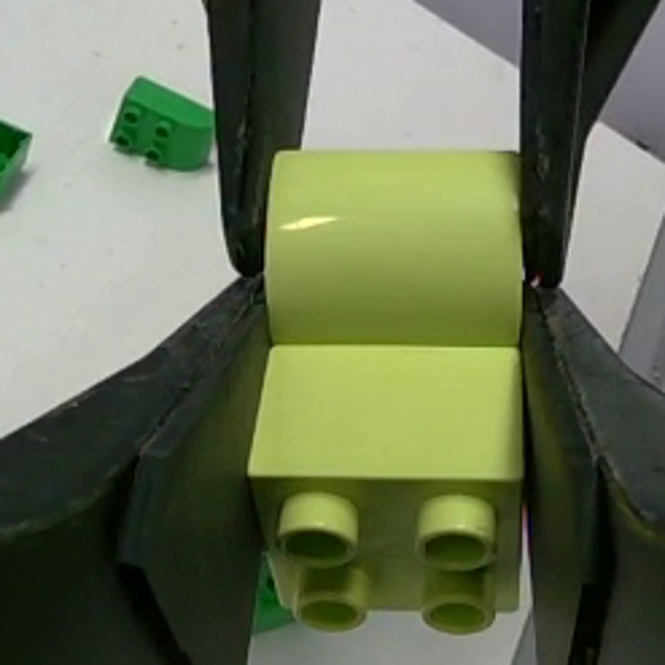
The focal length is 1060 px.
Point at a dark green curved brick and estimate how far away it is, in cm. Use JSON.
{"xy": [162, 127], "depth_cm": 51.3}
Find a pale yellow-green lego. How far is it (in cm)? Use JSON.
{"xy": [389, 445], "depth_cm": 12.0}
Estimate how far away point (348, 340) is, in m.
0.131
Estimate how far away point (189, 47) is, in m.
0.606
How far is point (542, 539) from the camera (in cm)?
11.5
